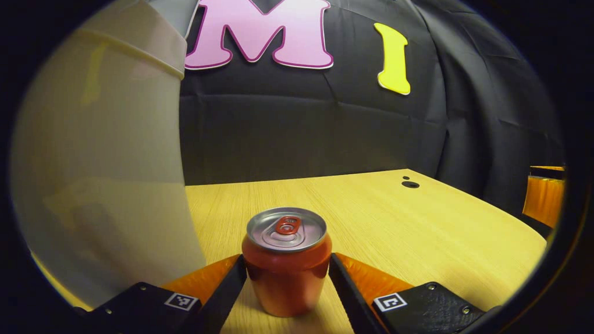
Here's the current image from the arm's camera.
How far do you reckon the red pop can at (287, 264) is from the wooden desktop at (409, 229)? I need it in cm. Use a full sentence.
Answer: The segment joining the red pop can at (287, 264) and the wooden desktop at (409, 229) has a length of 27.6 centimeters.
Give me the direct distance from pixel (246, 125) to pixel (242, 231). I need it in cm. Use a full sentence.
Answer: As the crow flies, pixel (246, 125) to pixel (242, 231) is 26.7 centimeters.
Camera distance of the wooden desktop at (409, 229)? I need it in cm. Use a full sentence.
Answer: The distance from the camera to the wooden desktop at (409, 229) comes out to 26.8 centimeters.
Say the depth of the red pop can at (287, 264). I need it in cm. Use a full sentence.
Answer: From the lens, the red pop can at (287, 264) is about 9.4 centimeters away.
Report the depth value at pixel (219, 149). I need it in cm. Use a full sentence.
Answer: Pixel (219, 149) has a depth from the camera of 41.5 centimeters.
How much is the distance from pixel (311, 80) to pixel (196, 112)? I need it in cm. Use a full sentence.
Answer: Pixel (196, 112) lies at a distance from pixel (311, 80) of about 28.2 centimeters.
I want to know how far pixel (196, 112) is from the camera. I need it in cm. Use a full sentence.
Answer: The range from the camera to pixel (196, 112) is 36.4 centimeters.
